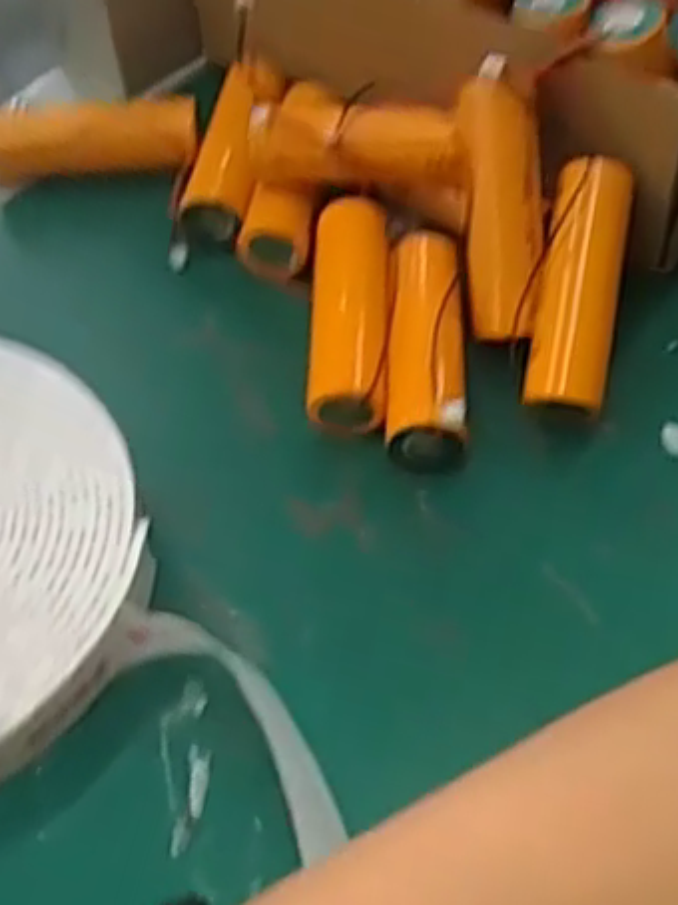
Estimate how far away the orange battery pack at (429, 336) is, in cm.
35.3
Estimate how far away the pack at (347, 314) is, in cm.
35.8
